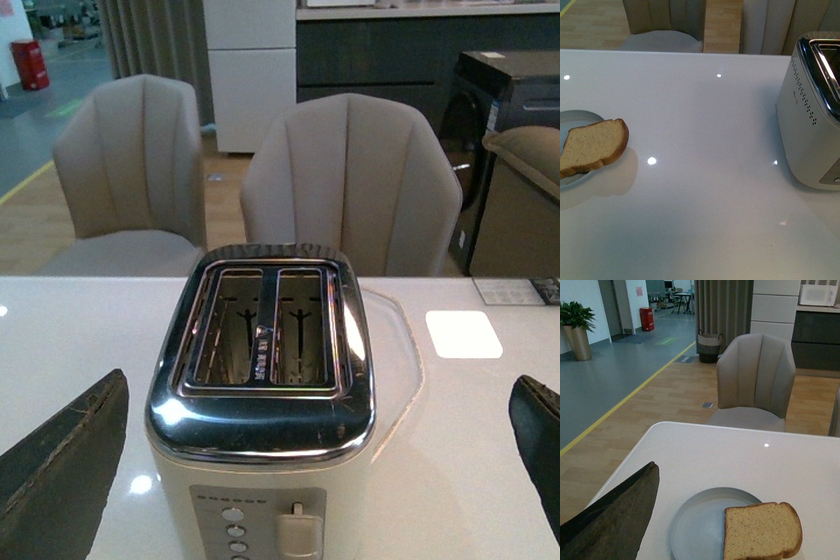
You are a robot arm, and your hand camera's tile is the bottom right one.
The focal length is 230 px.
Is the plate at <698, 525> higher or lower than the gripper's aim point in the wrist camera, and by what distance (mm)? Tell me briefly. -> 332mm down.
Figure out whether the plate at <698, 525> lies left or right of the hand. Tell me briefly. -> Looks like left.
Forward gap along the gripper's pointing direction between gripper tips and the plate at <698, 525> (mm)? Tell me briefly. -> Still 216mm.
